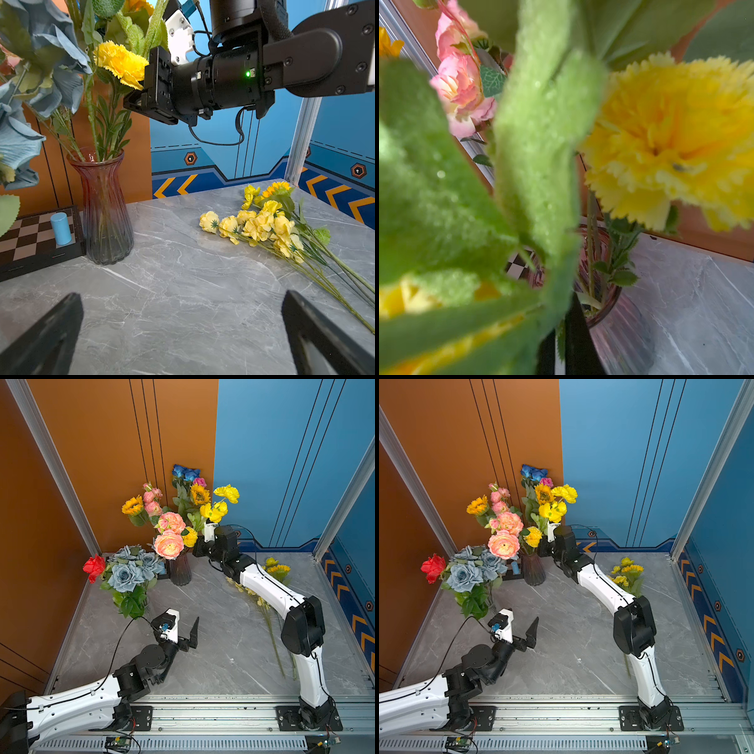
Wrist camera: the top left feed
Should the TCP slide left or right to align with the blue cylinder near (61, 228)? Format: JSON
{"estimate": "left"}
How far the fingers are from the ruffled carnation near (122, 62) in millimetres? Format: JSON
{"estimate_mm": 250}
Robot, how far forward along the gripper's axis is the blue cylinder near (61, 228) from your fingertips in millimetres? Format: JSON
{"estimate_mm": 277}
